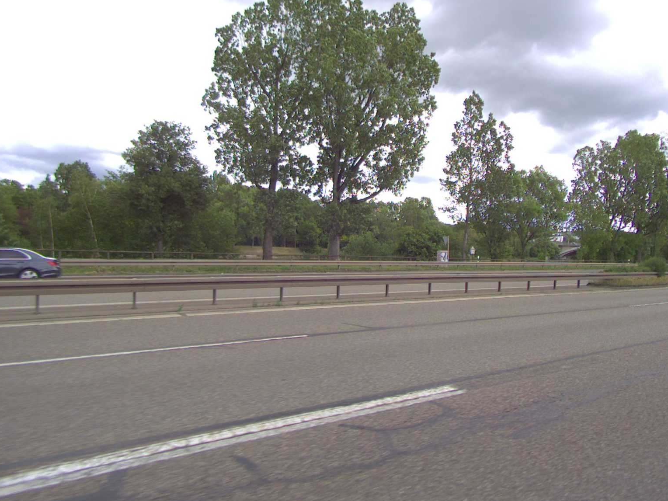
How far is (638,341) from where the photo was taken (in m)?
7.46

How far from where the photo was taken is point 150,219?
32331mm

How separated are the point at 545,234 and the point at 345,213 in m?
39.3

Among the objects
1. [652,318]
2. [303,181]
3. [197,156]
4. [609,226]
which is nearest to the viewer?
[652,318]

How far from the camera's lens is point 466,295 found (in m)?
14.9

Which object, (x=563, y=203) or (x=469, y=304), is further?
(x=563, y=203)

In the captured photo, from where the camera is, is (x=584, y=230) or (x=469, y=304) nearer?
(x=469, y=304)

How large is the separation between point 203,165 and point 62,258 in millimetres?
16923

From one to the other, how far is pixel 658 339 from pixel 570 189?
67684mm

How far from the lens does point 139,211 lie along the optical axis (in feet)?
125

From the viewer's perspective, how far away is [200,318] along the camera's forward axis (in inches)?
353

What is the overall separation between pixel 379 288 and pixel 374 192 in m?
25.5

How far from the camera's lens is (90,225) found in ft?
112

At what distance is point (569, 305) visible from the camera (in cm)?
1285

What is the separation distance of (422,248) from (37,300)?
40057 millimetres

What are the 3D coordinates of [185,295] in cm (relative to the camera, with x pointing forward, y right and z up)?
(1268, -438, -127)

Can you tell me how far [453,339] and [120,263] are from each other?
22.7 m

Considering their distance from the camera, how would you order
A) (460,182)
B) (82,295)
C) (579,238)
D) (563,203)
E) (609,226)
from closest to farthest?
1. (82,295)
2. (460,182)
3. (563,203)
4. (579,238)
5. (609,226)

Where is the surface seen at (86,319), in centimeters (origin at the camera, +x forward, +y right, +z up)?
(839, -483, -129)

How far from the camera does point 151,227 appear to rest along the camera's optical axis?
31727mm

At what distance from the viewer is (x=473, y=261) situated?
4127cm

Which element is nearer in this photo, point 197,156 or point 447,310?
point 447,310

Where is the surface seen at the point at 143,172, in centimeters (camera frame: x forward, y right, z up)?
(3425, -1518, 598)
